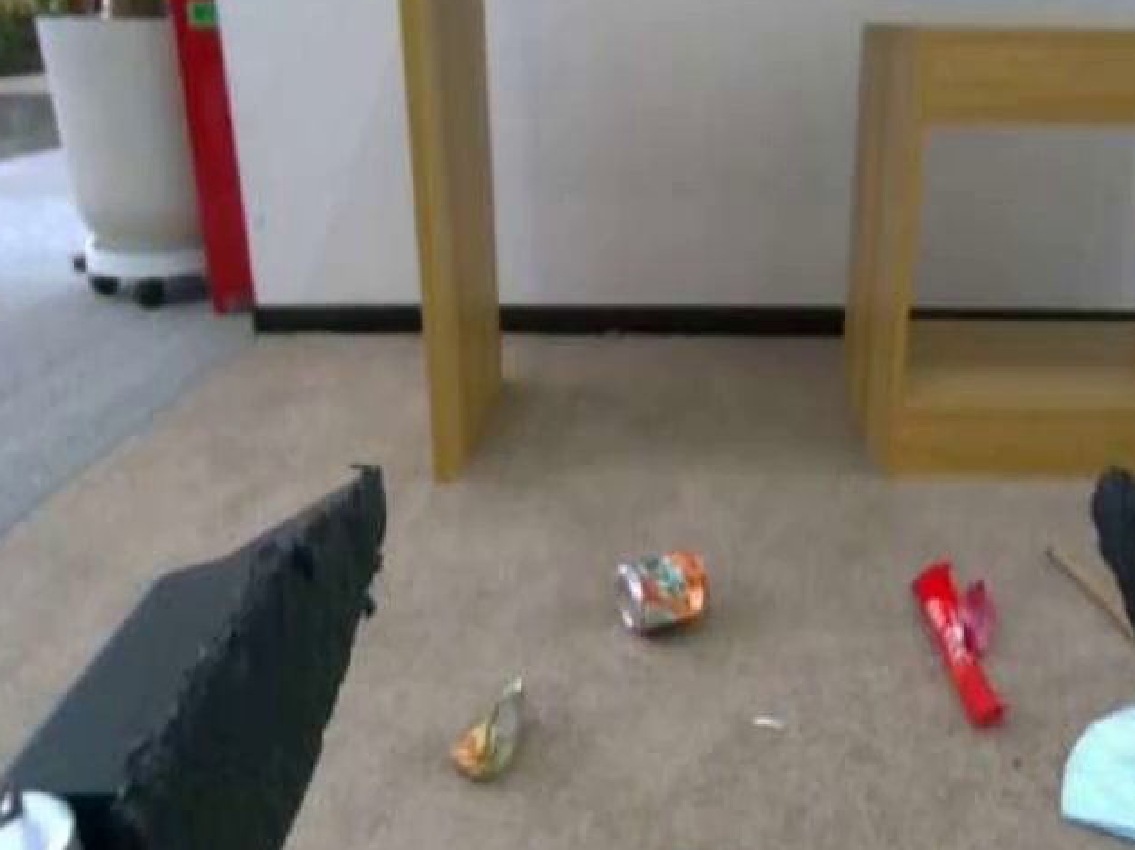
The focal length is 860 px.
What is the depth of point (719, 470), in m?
1.32
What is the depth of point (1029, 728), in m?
0.85
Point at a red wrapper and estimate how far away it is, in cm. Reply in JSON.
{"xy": [957, 645], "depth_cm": 91.2}
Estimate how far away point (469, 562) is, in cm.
110.6
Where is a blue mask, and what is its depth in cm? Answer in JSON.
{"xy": [1125, 773], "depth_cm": 76.0}
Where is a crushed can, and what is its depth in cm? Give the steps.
Position in the image: (662, 593)
Edge pixels: (618, 600), (707, 585)
Size in the image = √((707 − 618)² + (600 − 585)²) = 90 px
Physical size ≈ 10.2 cm
Distance from the camera = focal length × physical size ÷ size in the image = 860 × 10.2 ÷ 90 = 97.5 cm
